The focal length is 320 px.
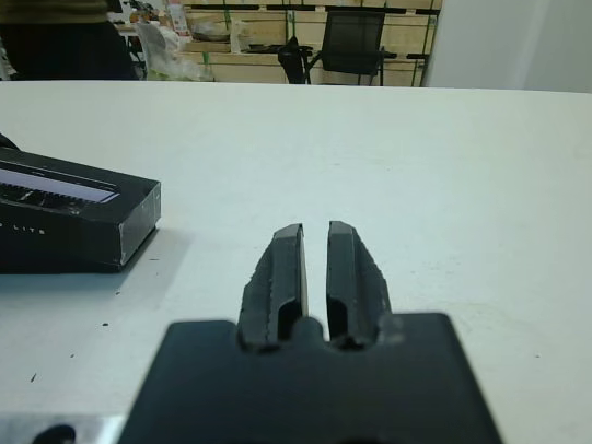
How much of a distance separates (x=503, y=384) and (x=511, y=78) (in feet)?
9.339

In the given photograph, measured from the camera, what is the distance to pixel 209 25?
2.717 m

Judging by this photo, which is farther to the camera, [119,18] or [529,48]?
[119,18]

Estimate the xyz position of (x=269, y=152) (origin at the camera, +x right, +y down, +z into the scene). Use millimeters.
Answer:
(-26, -70, 339)

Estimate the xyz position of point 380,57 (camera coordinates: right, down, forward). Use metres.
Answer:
(0.563, -1.093, 2.208)

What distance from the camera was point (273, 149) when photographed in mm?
349

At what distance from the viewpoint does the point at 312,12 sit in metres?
2.450

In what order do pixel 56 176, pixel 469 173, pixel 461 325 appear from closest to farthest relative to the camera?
pixel 461 325, pixel 56 176, pixel 469 173

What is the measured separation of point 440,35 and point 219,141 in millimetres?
2530

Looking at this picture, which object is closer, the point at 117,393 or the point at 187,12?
the point at 117,393

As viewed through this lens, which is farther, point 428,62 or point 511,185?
point 428,62

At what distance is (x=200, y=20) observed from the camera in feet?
8.911

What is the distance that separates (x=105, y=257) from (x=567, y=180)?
1.152 feet

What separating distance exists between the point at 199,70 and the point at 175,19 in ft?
1.917

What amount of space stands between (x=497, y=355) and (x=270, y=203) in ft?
0.560

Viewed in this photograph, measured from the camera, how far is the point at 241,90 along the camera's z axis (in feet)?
2.075

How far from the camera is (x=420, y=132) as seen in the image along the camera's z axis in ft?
1.292

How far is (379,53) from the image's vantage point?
2195mm

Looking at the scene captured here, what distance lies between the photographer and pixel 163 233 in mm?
212

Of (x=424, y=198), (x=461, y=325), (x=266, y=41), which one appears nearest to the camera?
(x=461, y=325)

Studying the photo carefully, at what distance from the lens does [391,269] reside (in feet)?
0.576

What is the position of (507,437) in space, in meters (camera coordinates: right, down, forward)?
(0.070, 0.072, 0.098)

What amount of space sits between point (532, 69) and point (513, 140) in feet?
8.382
